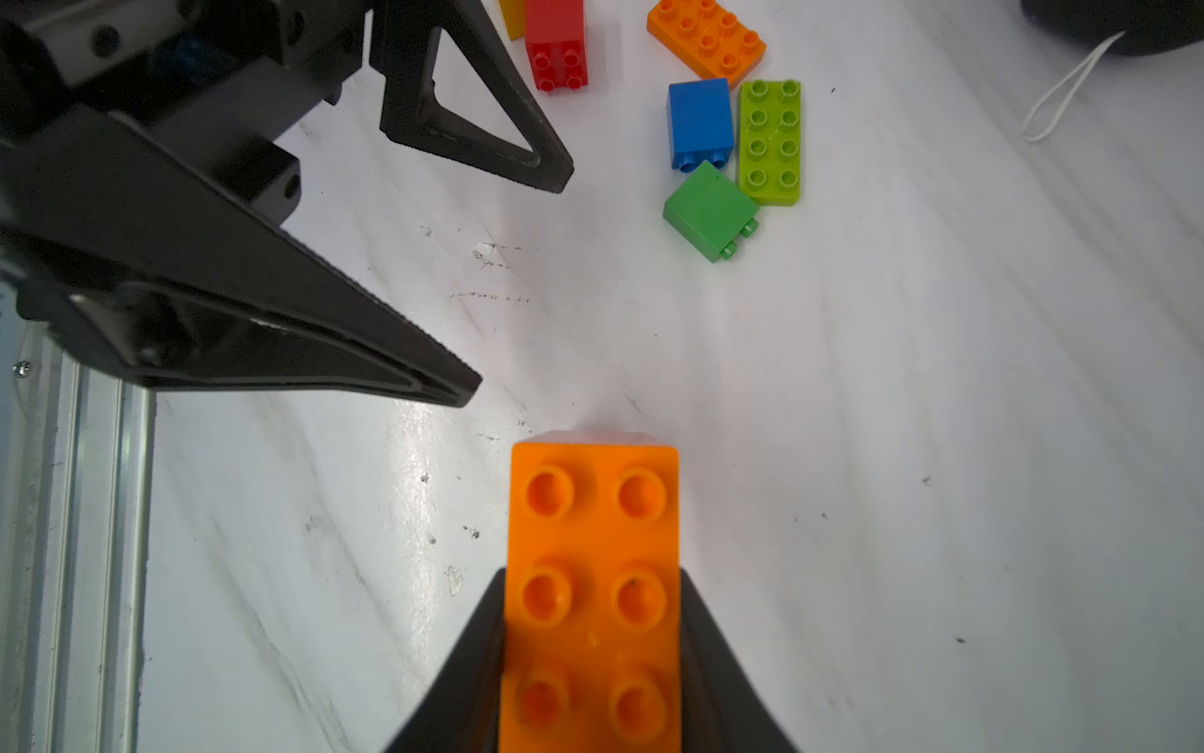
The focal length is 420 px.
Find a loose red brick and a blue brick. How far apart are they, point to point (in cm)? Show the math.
Loose red brick: at (556, 45), depth: about 22.1 cm
Blue brick: at (700, 120), depth: about 22.3 cm
Gap across the image: about 8.4 cm
Depth gap = 22.3 - 22.1 = 0.2 cm
Total distance = sqrt(gap across the image^2 + depth gap^2) = sqrt(8.4^2 + 0.2^2) = 8.4 cm
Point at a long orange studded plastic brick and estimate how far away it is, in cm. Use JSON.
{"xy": [594, 553], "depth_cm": 7.0}
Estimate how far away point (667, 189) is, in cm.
23.7
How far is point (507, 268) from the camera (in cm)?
23.9
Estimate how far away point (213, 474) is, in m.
0.24
